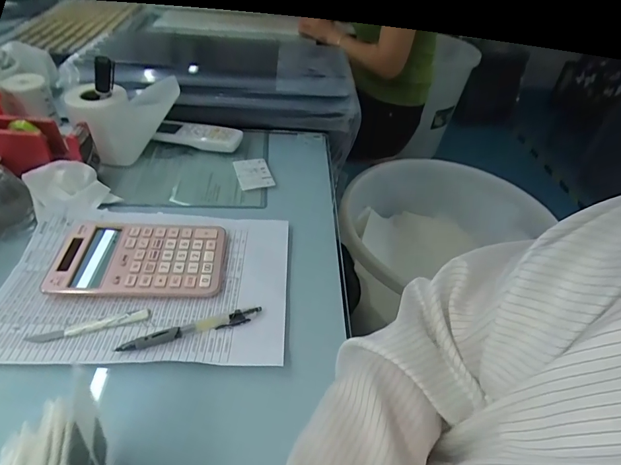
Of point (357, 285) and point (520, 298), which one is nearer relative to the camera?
point (520, 298)

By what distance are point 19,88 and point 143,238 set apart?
1.222 feet

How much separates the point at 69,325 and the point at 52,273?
6.3 centimetres

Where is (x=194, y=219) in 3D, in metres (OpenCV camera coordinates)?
(-0.148, -0.016, 0.518)

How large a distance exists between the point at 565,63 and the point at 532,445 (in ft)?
8.819

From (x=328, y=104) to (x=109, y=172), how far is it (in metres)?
0.364

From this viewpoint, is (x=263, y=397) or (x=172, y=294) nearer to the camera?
(x=263, y=397)

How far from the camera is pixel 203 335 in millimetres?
398

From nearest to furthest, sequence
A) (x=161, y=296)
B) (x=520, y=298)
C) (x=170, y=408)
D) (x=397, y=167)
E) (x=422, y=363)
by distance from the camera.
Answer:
(x=520, y=298) → (x=422, y=363) → (x=170, y=408) → (x=161, y=296) → (x=397, y=167)

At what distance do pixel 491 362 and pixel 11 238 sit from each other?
54.2 centimetres

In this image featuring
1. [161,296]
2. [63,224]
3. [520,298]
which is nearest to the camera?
[520,298]

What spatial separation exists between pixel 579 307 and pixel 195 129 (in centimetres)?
59.2

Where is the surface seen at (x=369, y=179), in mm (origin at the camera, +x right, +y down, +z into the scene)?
(153, -138, 1050)

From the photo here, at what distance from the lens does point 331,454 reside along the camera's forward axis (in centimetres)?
25.1

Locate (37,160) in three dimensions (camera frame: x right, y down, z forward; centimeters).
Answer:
(-35.7, -9.5, 52.9)

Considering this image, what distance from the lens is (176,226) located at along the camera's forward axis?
498mm

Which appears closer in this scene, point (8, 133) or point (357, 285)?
point (8, 133)

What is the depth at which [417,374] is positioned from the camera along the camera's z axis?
293 millimetres

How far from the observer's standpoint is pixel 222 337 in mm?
397

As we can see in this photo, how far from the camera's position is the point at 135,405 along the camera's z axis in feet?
1.149

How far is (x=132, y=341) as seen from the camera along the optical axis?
0.381m

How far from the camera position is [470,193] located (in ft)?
3.771

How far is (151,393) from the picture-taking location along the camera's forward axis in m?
0.356
